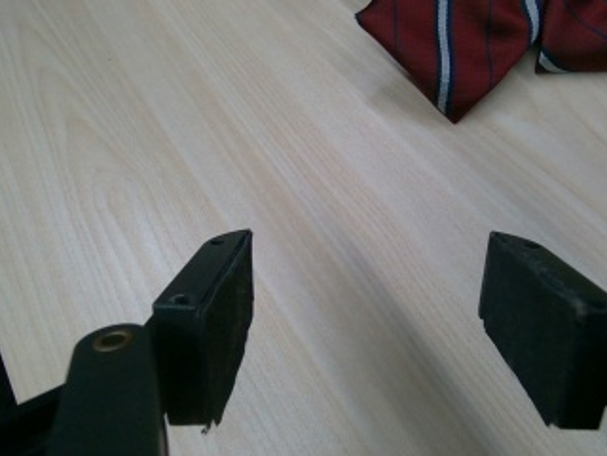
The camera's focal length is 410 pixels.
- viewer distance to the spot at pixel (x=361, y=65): 193 mm
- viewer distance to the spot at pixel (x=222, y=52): 212 mm
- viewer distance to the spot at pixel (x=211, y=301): 72 mm
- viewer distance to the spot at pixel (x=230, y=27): 216 mm
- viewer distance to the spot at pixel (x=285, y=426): 148 mm
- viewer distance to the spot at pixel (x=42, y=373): 173 mm
